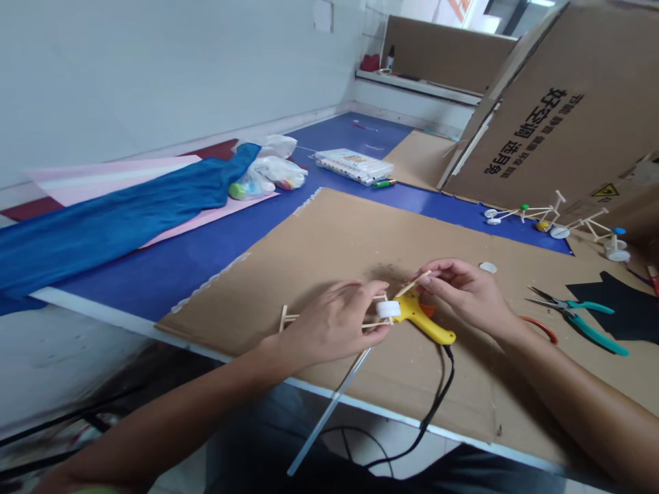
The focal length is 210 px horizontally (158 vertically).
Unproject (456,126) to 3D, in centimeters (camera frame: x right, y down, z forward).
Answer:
(64.5, -82.2, 98.8)

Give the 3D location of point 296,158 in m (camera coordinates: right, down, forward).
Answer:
(-0.097, -0.362, 0.704)

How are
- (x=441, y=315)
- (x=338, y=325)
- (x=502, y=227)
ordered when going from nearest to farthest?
1. (x=338, y=325)
2. (x=441, y=315)
3. (x=502, y=227)

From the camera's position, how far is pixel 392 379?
26.5 cm

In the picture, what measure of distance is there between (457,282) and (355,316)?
139mm

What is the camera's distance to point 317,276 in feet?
1.23

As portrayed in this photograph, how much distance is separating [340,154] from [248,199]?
0.34 m

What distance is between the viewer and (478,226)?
514 mm

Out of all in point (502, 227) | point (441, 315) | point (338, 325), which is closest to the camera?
point (338, 325)

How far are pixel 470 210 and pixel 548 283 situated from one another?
31.9 centimetres

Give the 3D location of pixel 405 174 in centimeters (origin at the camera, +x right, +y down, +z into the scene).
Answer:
(25.4, -32.2, 67.8)

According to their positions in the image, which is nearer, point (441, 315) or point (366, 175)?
point (441, 315)

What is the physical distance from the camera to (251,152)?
535 mm

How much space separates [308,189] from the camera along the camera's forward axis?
1.987 ft

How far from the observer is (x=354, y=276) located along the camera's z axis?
373 millimetres

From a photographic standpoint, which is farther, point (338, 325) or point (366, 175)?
point (366, 175)

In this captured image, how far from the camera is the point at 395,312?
27.7cm

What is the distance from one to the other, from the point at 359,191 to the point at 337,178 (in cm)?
9.3

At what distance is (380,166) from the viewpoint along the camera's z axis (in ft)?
2.09

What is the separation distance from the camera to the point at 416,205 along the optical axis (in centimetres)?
57.3

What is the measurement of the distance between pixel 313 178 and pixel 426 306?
22.00 inches

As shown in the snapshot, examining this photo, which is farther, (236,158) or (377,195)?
(377,195)

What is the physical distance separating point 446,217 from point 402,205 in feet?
0.43
